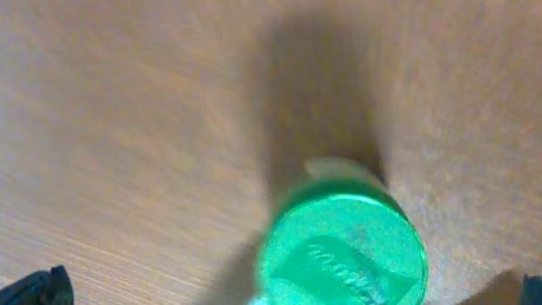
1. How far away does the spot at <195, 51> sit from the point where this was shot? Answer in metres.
Around 0.24 metres.
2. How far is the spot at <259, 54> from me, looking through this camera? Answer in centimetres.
Maybe 24 centimetres.
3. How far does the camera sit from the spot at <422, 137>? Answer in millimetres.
I'd estimate 243 millimetres.
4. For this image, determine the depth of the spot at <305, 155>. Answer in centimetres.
25 centimetres, roughly.
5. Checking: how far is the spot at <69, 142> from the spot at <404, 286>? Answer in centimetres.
19 centimetres or so.
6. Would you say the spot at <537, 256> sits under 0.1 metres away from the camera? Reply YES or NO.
NO.
